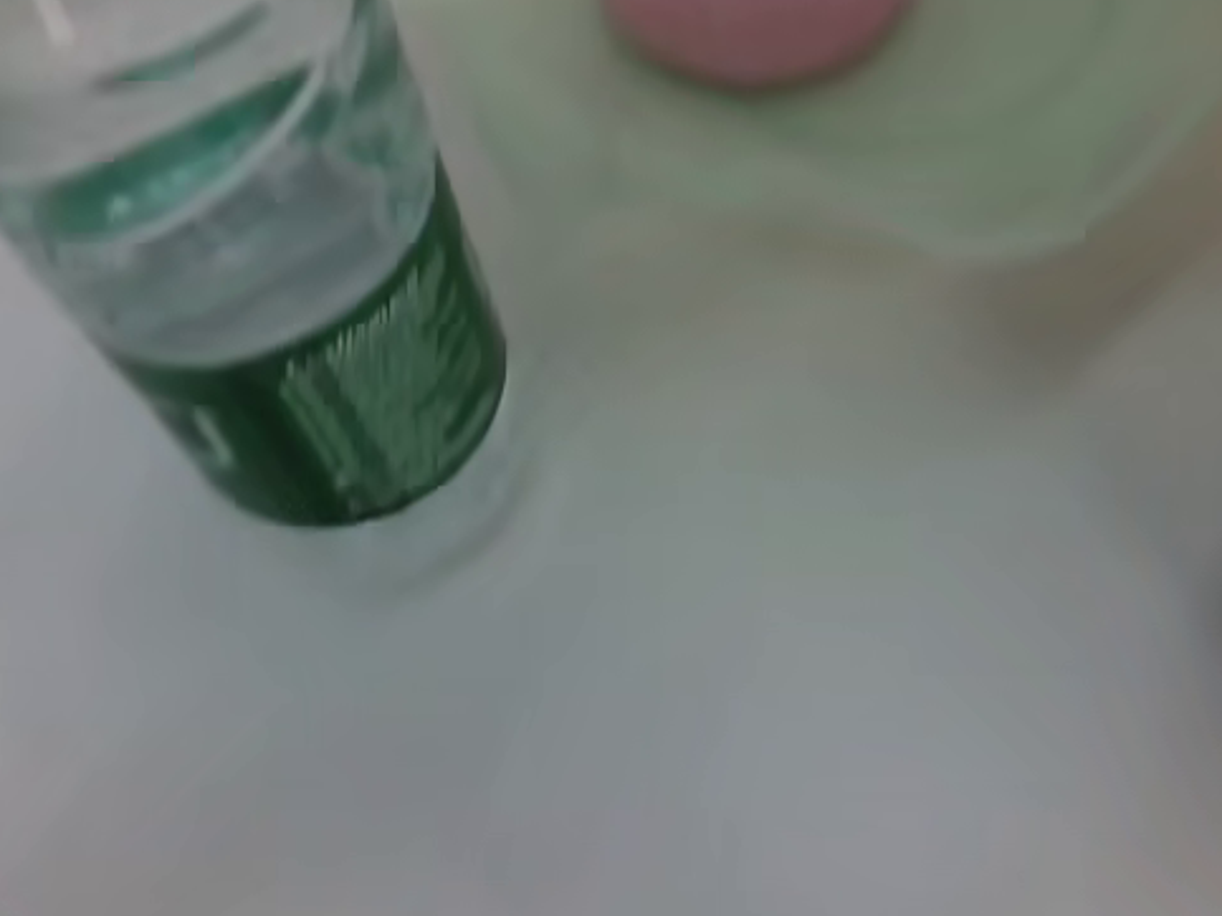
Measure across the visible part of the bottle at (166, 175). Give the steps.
Real size ≈ 5.7 cm
Edges: (2, 231), (419, 89)
Apparent size = sqrt((419 - 2)^2 + (231 - 89)^2) = 441 px
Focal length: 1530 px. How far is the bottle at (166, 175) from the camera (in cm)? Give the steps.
Depth = focal length * real size / apparent size = 1530 * 5.7 / 441 = 19.8 cm
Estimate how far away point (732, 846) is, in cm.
24.9
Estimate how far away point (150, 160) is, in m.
0.18
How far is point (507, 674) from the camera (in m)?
0.27
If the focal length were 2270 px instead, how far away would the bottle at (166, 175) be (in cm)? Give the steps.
Depth = focal length * real size / apparent size = 2270 * 5.7 / 441 = 29.3 cm
